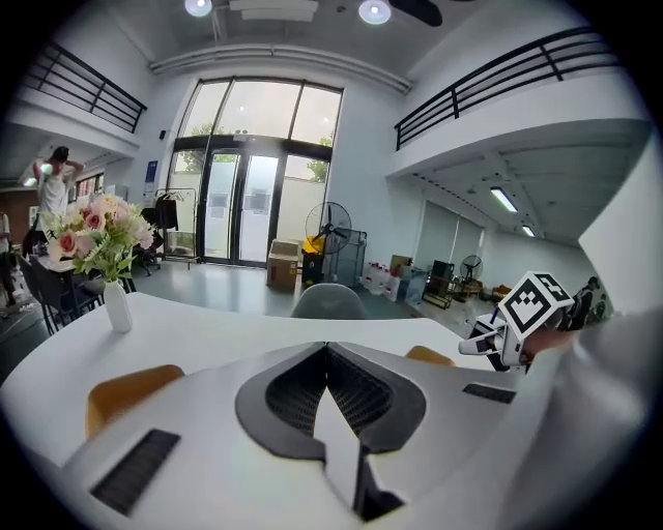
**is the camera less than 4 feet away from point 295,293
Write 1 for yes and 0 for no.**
0

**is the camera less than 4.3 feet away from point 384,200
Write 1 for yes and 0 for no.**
0

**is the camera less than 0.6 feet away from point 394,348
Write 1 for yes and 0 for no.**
0

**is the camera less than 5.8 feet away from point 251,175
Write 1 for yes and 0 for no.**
0

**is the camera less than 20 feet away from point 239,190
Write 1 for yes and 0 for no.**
1

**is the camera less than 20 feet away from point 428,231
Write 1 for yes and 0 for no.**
1

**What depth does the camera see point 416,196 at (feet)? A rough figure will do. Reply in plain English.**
I'd say 11 feet.

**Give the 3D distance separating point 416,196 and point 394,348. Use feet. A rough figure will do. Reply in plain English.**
I'd say 13 feet.

